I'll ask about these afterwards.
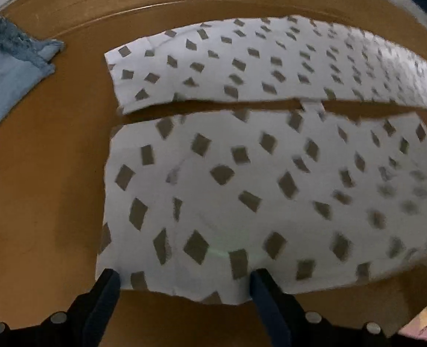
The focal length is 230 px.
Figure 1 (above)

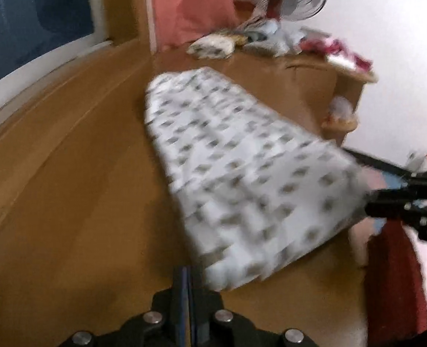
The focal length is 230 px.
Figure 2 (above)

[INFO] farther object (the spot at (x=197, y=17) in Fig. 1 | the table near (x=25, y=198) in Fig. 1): the spot at (x=197, y=17) in Fig. 1
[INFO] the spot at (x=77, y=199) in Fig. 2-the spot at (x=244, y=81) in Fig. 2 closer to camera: the spot at (x=77, y=199) in Fig. 2
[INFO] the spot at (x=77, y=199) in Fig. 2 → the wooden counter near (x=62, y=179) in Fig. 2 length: 5.7 centimetres
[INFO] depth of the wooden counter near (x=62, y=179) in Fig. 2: 27.3 centimetres
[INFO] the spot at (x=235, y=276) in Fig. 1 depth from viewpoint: 11.0 centimetres
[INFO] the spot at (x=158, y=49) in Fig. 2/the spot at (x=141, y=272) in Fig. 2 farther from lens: the spot at (x=158, y=49) in Fig. 2
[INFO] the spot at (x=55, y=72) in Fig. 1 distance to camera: 19.4 centimetres
